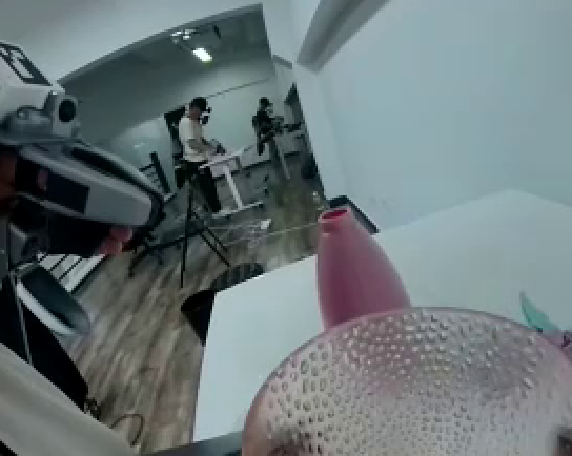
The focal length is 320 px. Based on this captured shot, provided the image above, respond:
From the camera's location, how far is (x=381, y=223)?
224.4 centimetres

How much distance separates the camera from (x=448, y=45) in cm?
74.1

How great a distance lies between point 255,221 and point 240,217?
458 millimetres

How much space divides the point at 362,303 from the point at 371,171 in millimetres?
1921

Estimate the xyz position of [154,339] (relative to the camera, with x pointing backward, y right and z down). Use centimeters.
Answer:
(-226.9, -94.6, 72.8)

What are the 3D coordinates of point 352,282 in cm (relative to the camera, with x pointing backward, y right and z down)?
(-24.1, 4.9, 4.1)

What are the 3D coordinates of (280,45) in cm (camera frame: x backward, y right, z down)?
(-319.9, -15.4, -181.5)

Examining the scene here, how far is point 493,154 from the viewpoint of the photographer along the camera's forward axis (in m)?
0.674

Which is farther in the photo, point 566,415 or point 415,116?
point 415,116

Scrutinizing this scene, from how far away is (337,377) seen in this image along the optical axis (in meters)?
0.083

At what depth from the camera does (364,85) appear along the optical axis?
1644 mm

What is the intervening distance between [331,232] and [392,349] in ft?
0.540

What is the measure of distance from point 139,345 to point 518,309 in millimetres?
2500

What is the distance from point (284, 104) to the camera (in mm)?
5447

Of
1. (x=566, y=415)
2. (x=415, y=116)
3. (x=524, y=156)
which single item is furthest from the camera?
(x=415, y=116)

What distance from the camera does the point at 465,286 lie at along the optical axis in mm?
325

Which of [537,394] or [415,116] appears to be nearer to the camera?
[537,394]

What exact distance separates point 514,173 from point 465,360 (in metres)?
0.723

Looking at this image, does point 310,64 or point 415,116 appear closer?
point 415,116

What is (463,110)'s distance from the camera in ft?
2.496

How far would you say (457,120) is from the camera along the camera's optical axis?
808 millimetres

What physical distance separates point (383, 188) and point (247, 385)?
1702mm

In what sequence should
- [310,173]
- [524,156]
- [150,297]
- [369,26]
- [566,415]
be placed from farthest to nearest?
[310,173], [150,297], [369,26], [524,156], [566,415]
